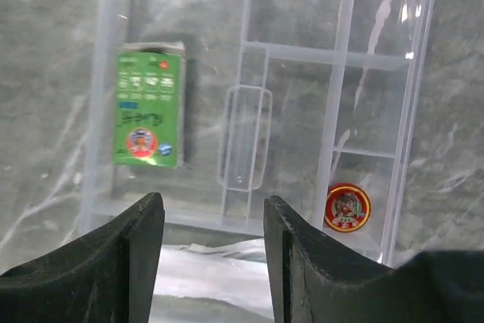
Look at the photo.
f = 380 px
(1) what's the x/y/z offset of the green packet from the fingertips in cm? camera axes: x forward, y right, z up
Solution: (3.8, -3.6, 2.9)
